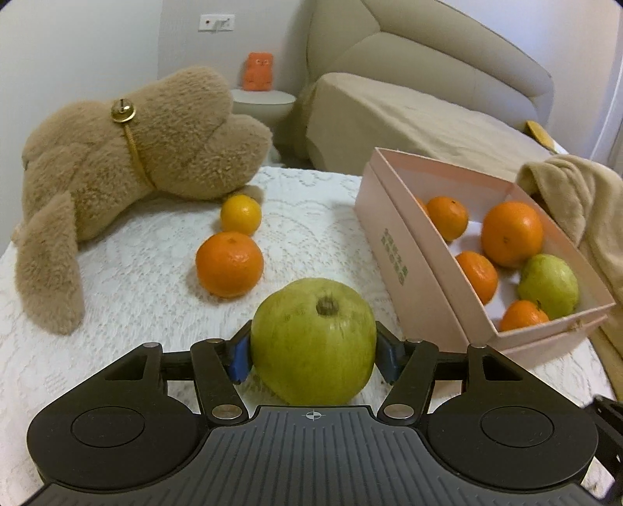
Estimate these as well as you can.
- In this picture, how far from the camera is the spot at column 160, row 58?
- 104.6 cm
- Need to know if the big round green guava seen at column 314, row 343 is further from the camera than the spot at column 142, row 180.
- no
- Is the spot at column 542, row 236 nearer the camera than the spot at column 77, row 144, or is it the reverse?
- the spot at column 77, row 144
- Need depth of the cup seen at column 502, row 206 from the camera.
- This photo doesn't show any cup.
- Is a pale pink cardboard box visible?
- yes
